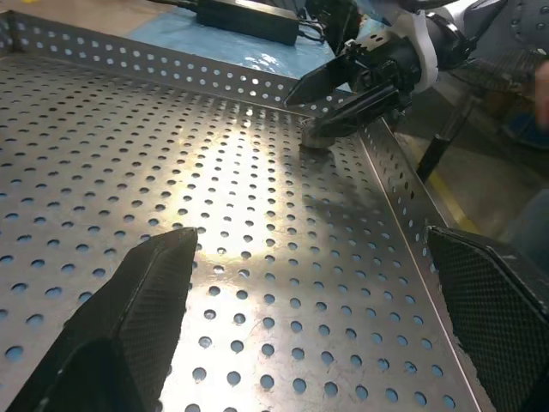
Is distance camera to the spot at (226,150) smaller than 600 mm?
A. No
B. Yes

B. Yes

depth from camera for the spot at (248,227)
A. 350 mm
B. 225 mm

B. 225 mm

By what amount is the spot at (363,44) deeper than the spot at (195,338)?
A. 137 mm
B. 232 mm
C. 81 mm

A. 137 mm

Can you tell how far the spot at (49,123) is from the camera?
A. 268 mm
B. 537 mm

A. 268 mm

How far does the camera sit from the spot at (182,357)?
A. 92 mm
B. 148 mm
C. 58 mm

B. 148 mm

